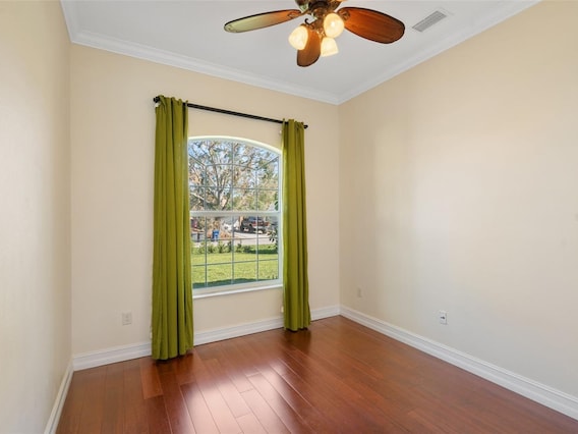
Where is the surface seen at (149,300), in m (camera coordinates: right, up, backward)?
(-1.32, -0.78, -2.83)

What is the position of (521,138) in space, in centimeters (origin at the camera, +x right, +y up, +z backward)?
(171, 58, -225)

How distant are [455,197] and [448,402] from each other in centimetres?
161

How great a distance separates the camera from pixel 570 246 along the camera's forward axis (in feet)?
6.62

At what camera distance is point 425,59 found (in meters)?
2.92

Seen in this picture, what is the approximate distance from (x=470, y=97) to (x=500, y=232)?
1.15 m

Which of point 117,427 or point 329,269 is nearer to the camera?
point 117,427

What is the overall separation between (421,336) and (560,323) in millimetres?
1134

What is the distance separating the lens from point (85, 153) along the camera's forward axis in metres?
2.59

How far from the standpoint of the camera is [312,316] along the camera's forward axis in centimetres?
378

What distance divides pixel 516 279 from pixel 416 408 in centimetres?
119

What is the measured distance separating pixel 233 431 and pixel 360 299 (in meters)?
2.23

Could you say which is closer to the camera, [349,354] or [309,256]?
[349,354]

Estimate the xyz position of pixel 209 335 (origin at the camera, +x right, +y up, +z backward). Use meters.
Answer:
(-0.83, -1.22, -3.12)

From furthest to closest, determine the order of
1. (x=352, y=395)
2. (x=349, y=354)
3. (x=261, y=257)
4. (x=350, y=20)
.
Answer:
(x=261, y=257) > (x=349, y=354) > (x=352, y=395) > (x=350, y=20)

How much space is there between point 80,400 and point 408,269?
9.75 ft

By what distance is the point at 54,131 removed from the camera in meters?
1.95

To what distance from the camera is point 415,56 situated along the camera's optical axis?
296cm

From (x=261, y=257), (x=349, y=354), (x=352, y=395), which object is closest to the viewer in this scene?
(x=352, y=395)

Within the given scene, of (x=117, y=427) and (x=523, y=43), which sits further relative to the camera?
(x=523, y=43)

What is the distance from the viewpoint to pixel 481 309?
2490mm

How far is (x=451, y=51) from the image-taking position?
2708mm

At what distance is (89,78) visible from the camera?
261 cm
